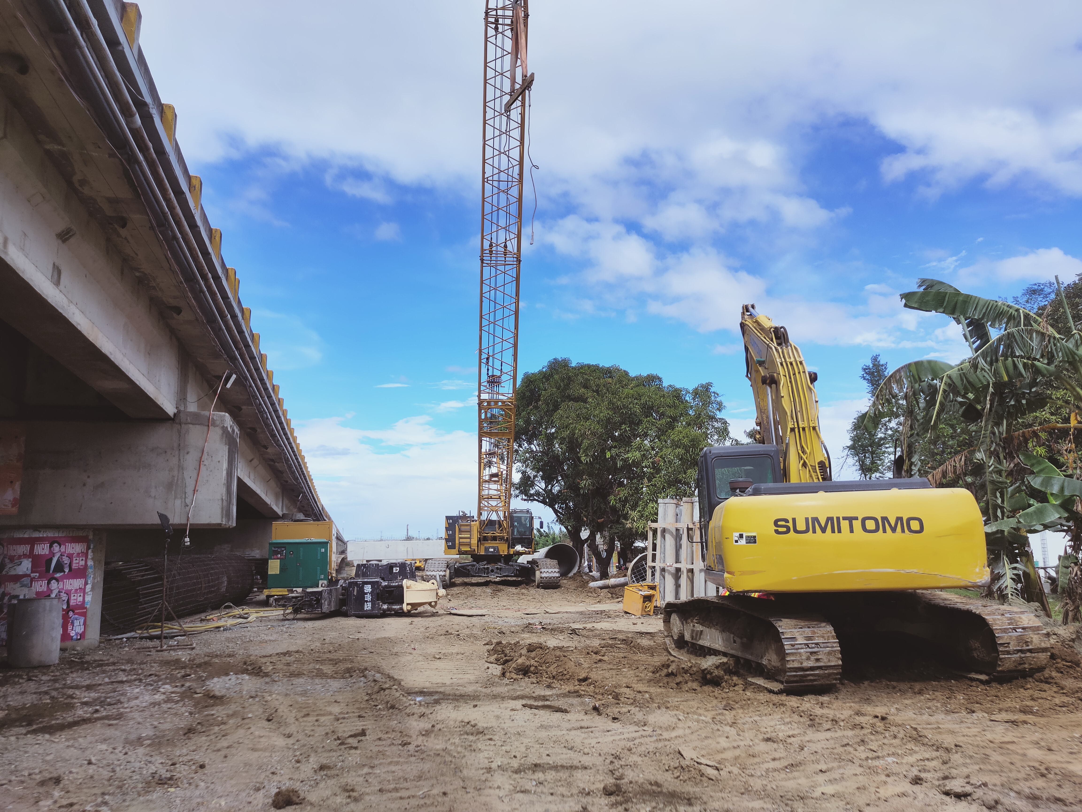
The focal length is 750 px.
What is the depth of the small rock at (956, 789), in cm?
426.6
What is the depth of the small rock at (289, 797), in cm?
439.1
